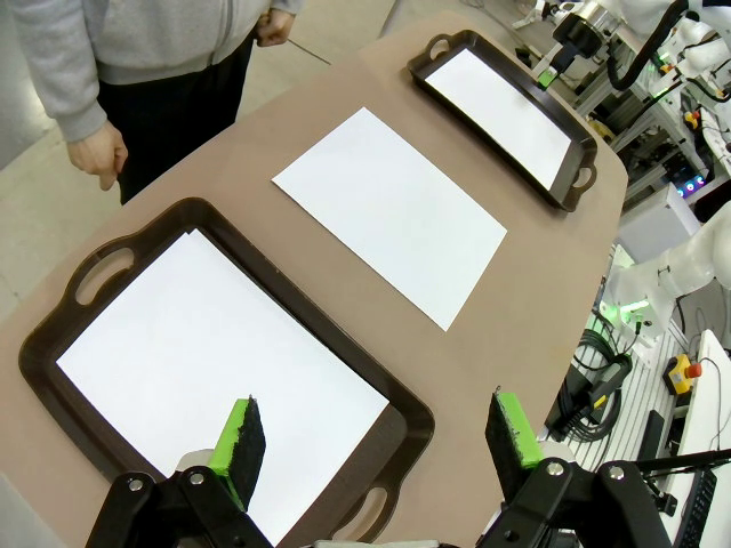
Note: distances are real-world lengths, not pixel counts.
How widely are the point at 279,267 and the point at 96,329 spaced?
0.721ft

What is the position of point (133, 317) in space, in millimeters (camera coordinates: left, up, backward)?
(244, -42, -387)

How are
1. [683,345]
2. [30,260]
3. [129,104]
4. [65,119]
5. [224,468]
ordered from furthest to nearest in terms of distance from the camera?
1. [30,260]
2. [683,345]
3. [129,104]
4. [65,119]
5. [224,468]

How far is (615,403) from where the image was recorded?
742 millimetres

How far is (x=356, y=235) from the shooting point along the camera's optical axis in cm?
51.9

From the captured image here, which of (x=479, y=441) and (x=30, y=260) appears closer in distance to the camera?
(x=479, y=441)

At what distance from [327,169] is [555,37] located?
542 millimetres

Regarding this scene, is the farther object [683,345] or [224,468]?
[683,345]

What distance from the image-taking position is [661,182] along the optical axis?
6.530 feet

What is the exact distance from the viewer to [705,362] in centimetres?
85.5

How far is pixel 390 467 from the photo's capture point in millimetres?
422

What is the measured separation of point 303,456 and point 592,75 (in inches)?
113.91

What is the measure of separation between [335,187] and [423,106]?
0.249m

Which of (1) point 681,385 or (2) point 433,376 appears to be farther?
(1) point 681,385

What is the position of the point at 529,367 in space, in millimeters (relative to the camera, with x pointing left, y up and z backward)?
(-232, -125, -541)

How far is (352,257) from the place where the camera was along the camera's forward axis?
50.6 centimetres

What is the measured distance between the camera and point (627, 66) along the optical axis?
1.592 meters

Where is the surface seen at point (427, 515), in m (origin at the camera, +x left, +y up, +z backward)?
(-0.073, -0.276, -0.422)

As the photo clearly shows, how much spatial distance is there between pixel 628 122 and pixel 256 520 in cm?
257.2

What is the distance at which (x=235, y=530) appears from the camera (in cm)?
7.3

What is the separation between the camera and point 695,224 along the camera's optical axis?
175.0 centimetres

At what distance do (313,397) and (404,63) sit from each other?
594 millimetres

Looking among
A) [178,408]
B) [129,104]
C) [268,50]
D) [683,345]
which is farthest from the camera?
[268,50]
